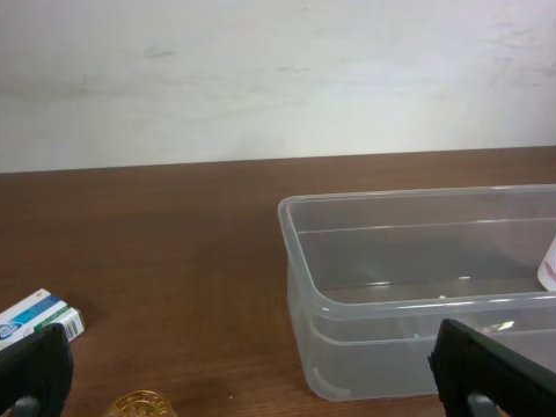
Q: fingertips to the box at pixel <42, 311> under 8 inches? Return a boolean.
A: False
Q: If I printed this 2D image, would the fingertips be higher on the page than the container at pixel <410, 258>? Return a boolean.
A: False
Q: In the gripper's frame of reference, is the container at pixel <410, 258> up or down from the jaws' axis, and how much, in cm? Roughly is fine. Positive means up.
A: -12
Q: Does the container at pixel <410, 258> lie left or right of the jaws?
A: right
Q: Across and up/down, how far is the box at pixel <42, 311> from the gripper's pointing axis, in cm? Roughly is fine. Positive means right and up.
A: -17, -13
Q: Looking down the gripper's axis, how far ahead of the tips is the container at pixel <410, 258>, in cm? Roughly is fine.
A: 22
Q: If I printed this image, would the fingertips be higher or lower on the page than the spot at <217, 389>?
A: Higher
